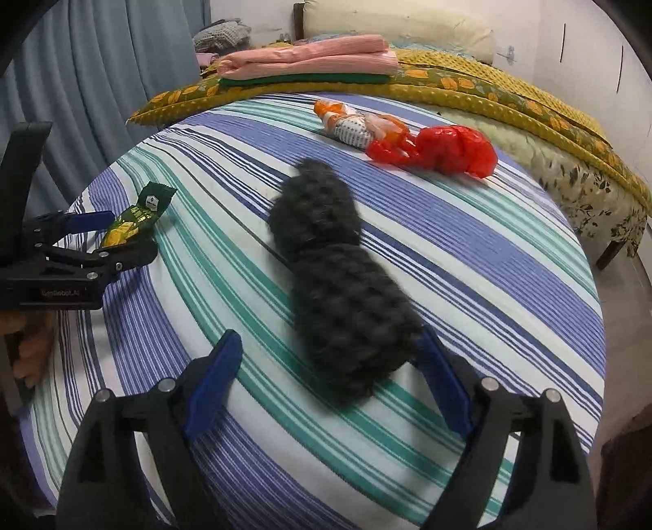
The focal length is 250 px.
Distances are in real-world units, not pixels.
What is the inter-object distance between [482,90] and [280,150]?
46.4 centimetres

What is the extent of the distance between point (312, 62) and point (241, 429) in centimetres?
49.8

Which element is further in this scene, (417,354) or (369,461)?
(417,354)

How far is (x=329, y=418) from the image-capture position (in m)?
0.097

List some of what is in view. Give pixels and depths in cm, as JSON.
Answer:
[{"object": "striped blue-green bedspread", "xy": [489, 253], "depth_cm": 14.9}]

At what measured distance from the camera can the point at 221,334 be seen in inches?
4.80

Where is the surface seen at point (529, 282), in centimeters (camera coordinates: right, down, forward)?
(14.3, 0.9, 13.3)

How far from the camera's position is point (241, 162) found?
0.746ft

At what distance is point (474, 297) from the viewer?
13.0 centimetres

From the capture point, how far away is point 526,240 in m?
0.157

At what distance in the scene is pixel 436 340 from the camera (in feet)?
0.318

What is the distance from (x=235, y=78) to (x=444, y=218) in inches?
18.23

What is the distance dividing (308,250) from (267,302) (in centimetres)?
4.0

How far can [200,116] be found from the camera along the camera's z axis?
36.1cm

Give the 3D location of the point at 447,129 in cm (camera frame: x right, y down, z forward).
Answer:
(10.7, -12.2, 17.6)

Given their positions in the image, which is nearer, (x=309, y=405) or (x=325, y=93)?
(x=309, y=405)

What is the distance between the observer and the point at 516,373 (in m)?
0.100

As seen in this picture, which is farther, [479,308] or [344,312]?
[479,308]
